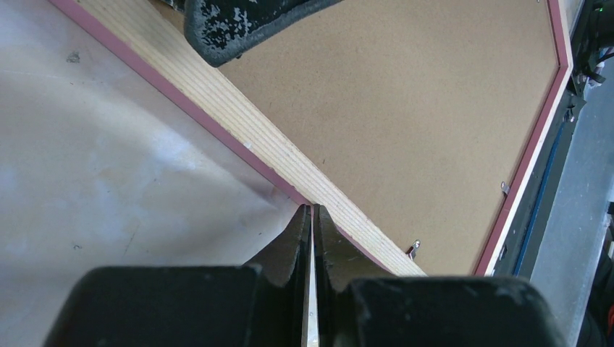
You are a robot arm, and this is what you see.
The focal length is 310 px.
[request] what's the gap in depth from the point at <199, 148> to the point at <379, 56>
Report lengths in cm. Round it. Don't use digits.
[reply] Five centimetres.
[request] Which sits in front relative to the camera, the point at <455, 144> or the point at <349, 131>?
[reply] The point at <349, 131>.
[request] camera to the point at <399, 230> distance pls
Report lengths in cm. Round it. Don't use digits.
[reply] Twenty-two centimetres.
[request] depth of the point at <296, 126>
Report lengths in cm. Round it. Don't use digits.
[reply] Sixteen centimetres.
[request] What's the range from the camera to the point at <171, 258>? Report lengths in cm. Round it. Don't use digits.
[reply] Thirteen centimetres.
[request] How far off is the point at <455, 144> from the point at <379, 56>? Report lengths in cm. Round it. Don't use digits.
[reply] Eleven centimetres.
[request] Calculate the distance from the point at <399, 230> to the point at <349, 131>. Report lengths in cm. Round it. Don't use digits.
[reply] Nine centimetres.
